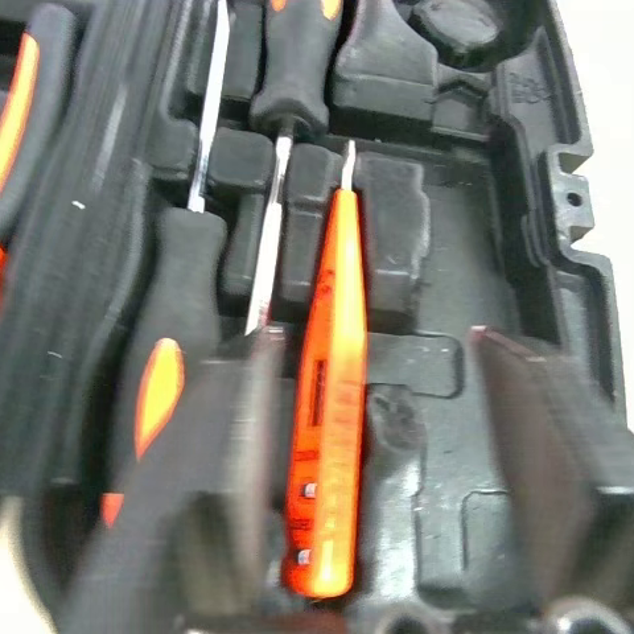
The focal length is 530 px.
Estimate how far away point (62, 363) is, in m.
0.118
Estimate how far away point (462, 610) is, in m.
0.125
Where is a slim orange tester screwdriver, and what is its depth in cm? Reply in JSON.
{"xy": [329, 422], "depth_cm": 12.2}
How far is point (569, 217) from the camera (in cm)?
15.3
